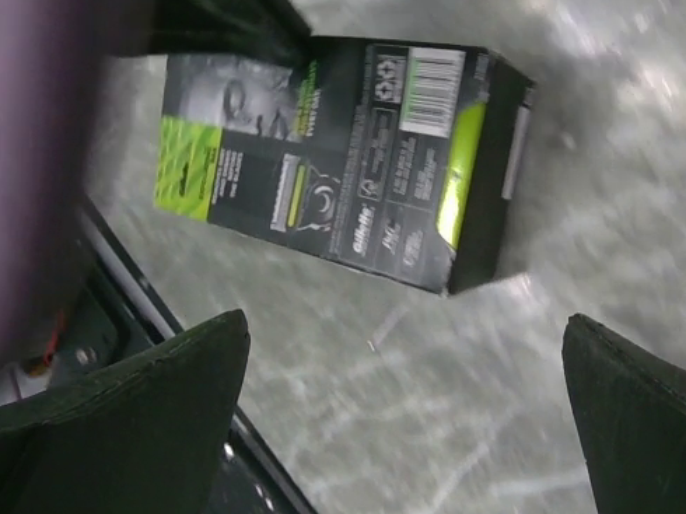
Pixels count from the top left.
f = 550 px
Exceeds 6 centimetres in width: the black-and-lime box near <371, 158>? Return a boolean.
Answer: true
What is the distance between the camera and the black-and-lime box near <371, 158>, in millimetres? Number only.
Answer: 230
